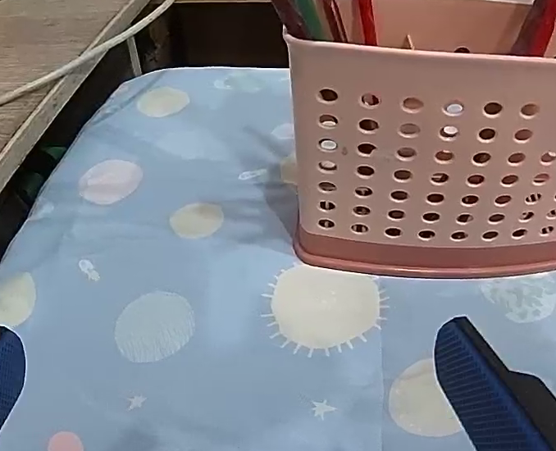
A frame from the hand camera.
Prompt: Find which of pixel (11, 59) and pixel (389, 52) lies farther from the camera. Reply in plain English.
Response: Pixel (11, 59) is farther.

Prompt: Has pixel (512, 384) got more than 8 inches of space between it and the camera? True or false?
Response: False

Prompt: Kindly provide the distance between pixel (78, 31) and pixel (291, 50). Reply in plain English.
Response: Around 11 inches, point to point.

